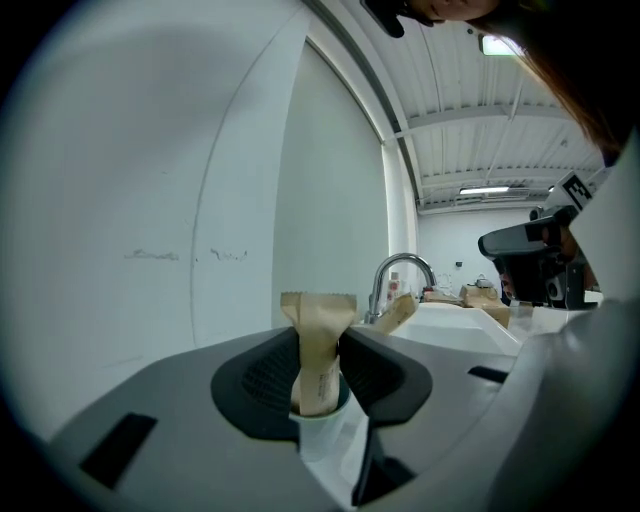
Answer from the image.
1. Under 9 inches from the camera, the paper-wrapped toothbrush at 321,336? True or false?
True.
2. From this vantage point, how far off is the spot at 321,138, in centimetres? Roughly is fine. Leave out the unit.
62
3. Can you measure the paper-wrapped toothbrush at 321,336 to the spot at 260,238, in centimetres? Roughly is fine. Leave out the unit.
16
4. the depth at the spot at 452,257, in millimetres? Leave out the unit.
3667
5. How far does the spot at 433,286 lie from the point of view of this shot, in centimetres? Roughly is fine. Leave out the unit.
29
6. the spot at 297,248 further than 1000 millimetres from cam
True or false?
False.
